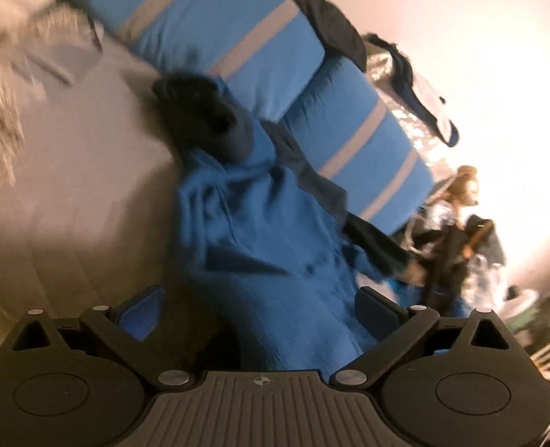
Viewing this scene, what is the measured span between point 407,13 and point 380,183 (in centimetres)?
61.5

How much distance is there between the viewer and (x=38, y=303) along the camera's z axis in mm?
157

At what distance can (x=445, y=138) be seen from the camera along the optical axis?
0.839 m

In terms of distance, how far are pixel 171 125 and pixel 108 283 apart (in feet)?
0.908

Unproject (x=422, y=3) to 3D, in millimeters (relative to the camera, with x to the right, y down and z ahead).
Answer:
(511, -748, 719)

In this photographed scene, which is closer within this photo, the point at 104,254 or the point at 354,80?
the point at 104,254

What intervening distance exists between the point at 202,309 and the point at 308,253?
27.6 cm

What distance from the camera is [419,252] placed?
0.881 meters

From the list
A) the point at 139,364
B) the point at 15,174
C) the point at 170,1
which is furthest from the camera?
the point at 170,1

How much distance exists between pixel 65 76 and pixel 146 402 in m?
0.403

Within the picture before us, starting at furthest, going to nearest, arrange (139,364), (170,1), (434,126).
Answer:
(434,126), (170,1), (139,364)

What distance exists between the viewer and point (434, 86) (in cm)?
92.8

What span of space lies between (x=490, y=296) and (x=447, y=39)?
999mm

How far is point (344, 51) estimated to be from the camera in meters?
0.603

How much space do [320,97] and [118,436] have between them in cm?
68.1

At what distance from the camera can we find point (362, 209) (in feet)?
2.707

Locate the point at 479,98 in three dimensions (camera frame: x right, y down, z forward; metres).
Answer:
(0.843, -0.506, 0.935)

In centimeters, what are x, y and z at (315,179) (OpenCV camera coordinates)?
(9.1, -9.9, 66.2)

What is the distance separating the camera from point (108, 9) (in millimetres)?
346

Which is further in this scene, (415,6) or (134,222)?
(415,6)

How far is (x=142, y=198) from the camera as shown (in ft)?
1.002

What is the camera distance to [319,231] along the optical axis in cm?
58.7
